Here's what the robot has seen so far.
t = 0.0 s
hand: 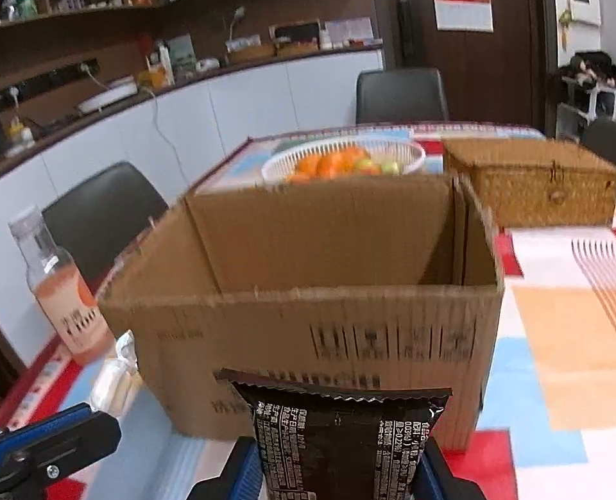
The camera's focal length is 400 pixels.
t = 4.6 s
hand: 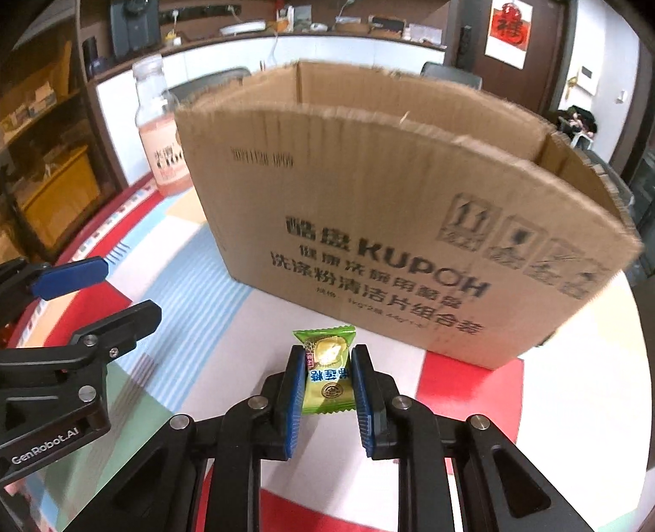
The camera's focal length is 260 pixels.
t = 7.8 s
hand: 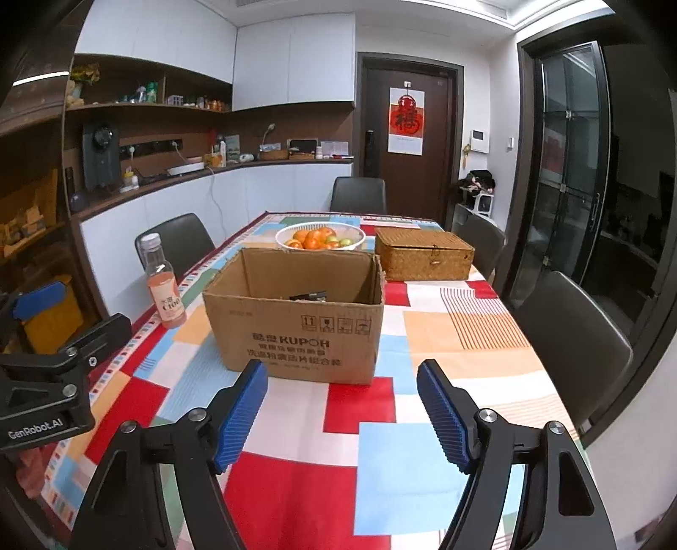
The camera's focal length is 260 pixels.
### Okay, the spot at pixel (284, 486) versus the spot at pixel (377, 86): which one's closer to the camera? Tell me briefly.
The spot at pixel (284, 486) is closer.

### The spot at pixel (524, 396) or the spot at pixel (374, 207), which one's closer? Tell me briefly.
The spot at pixel (524, 396), I think.

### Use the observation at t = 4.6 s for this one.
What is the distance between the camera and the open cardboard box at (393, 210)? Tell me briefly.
Maybe 9.8 centimetres.

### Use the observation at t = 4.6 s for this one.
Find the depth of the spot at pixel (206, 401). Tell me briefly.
It's 14.8 centimetres away.

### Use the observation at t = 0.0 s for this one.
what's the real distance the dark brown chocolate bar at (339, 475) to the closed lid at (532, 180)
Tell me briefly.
About 49.3 centimetres apart.

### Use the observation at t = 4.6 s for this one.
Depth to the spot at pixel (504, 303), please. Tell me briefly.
10.6 centimetres.

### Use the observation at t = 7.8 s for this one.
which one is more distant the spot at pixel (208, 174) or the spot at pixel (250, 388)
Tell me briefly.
It would be the spot at pixel (208, 174).

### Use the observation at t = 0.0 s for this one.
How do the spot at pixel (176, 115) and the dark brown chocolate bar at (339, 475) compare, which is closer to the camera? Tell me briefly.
The dark brown chocolate bar at (339, 475), I think.

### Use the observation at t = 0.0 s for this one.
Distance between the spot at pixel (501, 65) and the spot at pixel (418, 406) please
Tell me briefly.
I get 249.4 centimetres.

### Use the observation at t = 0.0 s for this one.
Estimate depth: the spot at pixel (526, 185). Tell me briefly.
Somewhere near 46.5 centimetres.

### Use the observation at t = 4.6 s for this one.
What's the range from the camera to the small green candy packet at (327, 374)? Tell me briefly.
Maybe 10.5 centimetres.

